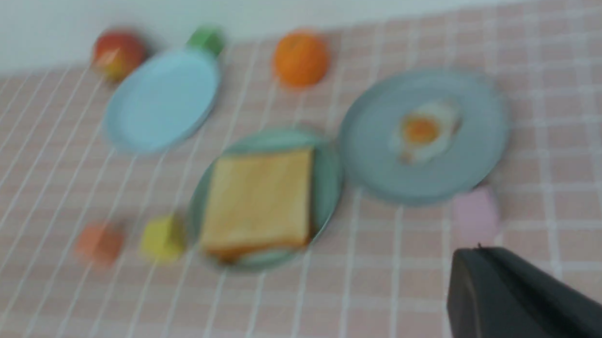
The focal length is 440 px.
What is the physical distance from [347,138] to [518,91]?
203mm

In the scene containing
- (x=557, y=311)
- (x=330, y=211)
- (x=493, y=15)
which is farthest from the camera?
(x=493, y=15)

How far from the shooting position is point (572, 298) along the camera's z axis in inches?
3.36

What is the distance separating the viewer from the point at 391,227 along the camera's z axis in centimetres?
46.4

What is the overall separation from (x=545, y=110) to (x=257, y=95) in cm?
36.8

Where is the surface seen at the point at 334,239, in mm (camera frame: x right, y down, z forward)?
(36, 77, 476)

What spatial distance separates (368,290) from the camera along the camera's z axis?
43.4 cm

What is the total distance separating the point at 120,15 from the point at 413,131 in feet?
1.655

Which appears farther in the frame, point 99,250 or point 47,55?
point 47,55

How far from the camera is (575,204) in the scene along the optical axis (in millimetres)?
420

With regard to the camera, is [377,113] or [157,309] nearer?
[157,309]

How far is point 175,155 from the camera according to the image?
622 millimetres

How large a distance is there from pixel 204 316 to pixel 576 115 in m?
0.453

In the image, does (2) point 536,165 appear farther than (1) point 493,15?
No

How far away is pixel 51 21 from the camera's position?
74.2cm

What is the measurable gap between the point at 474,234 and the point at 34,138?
707mm

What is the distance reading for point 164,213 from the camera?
1.867 feet

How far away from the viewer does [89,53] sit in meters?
0.800

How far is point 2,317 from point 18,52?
1.670 feet

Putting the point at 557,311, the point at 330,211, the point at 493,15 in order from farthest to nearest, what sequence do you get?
the point at 493,15 → the point at 330,211 → the point at 557,311

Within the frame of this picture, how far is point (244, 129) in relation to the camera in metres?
0.609

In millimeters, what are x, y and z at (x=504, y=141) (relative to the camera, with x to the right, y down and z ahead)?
(215, -29, 464)

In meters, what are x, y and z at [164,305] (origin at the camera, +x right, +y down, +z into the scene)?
(-0.152, 0.153, 0.494)
